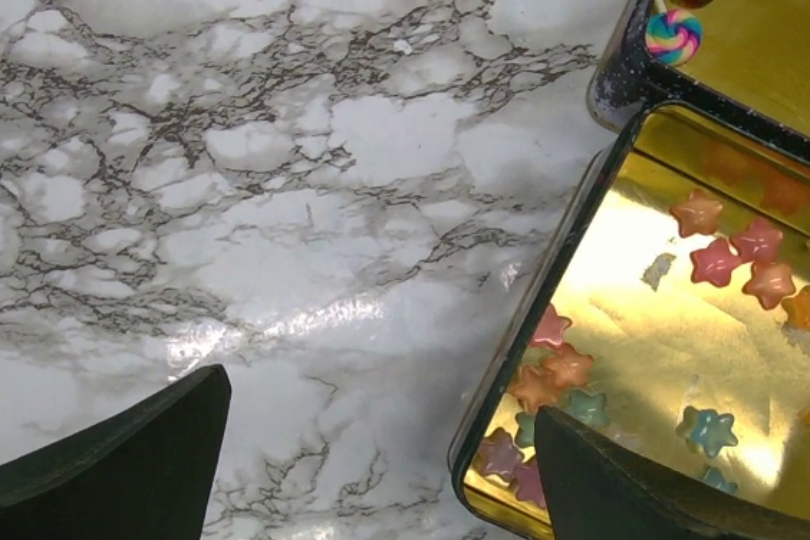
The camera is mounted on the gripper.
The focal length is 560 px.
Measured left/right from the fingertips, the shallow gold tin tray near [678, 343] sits 13.1cm to the right.
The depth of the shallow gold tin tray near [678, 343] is 25.1cm.
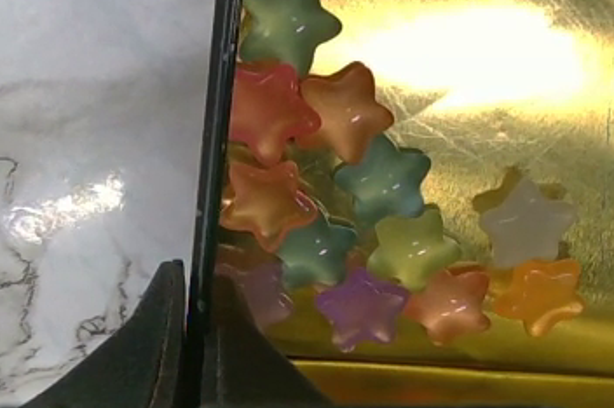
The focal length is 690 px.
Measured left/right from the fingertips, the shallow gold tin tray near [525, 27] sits 6.6cm to the right.
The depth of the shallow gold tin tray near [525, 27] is 14.2cm.
